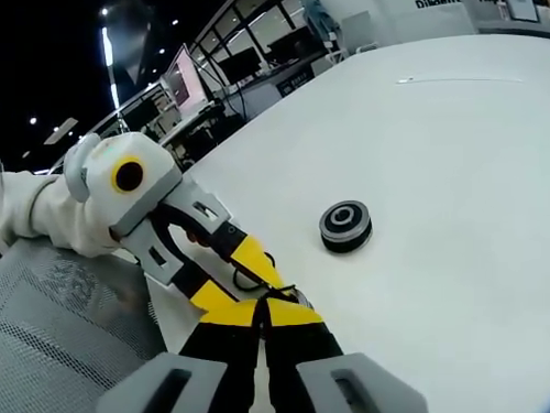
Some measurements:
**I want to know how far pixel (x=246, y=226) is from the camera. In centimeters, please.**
27.0 cm.

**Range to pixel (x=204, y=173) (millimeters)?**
518 mm.

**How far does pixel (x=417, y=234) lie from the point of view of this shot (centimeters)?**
15.1 cm.

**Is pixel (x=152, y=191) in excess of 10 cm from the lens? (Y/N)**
Y.

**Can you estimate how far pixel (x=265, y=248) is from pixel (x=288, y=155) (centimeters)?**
18.6 cm.

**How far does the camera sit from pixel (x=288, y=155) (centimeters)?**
36.4 cm.

